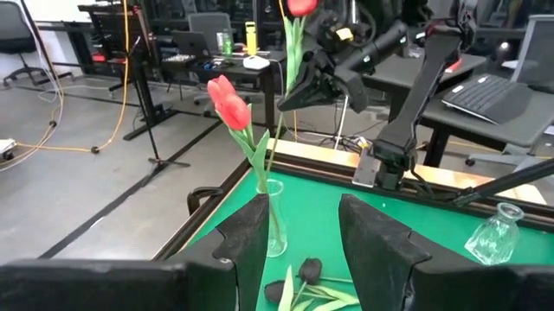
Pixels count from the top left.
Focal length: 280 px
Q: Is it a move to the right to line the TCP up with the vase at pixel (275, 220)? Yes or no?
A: No
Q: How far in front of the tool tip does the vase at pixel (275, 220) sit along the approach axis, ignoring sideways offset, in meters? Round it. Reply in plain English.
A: Estimated 0.33m.
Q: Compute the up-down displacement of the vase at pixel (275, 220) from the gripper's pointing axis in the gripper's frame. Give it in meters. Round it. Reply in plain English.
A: The vase at pixel (275, 220) is 0.22m down.
